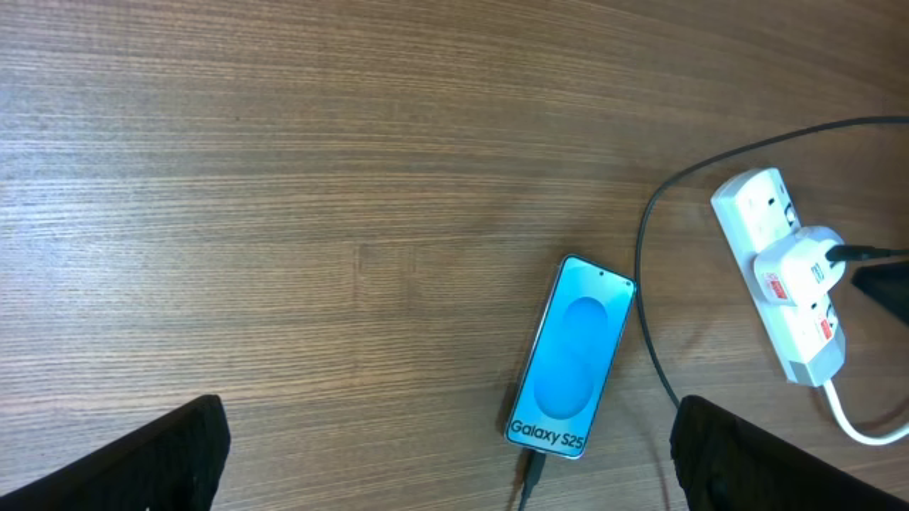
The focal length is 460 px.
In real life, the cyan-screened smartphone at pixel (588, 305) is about 14 cm long.
